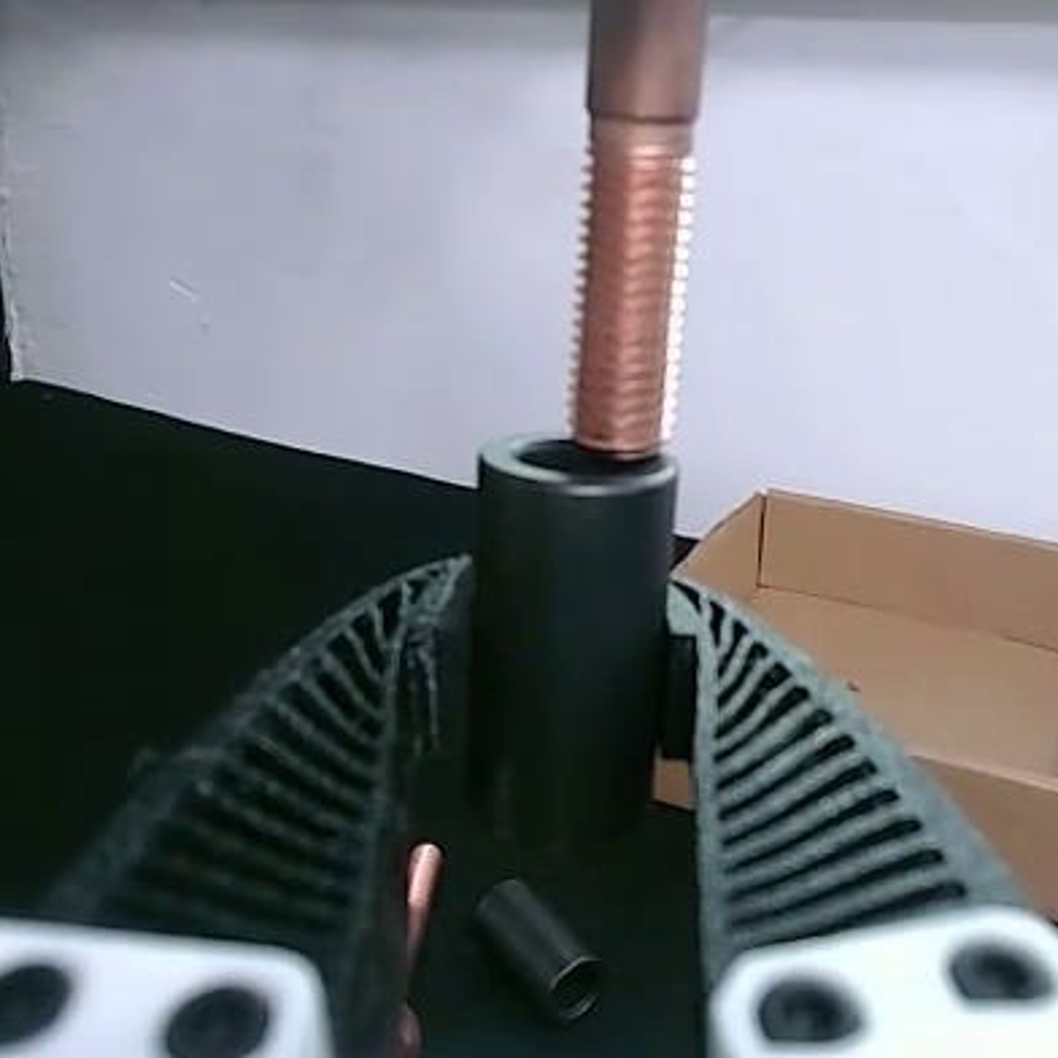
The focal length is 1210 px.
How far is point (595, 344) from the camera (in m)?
0.115
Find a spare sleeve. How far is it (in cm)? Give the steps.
Location: (541, 945)
Opposite edges: (486, 895), (588, 1007)
Apparent size = √((588 − 486)² + (1007 − 895)²) = 151 px
Physical size ≈ 3.7 cm
Distance from the camera = focal length × physical size / apparent size = 1210 × 3.7 / 151 = 29.6 cm
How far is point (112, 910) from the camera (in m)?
0.080
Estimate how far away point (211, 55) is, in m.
0.603
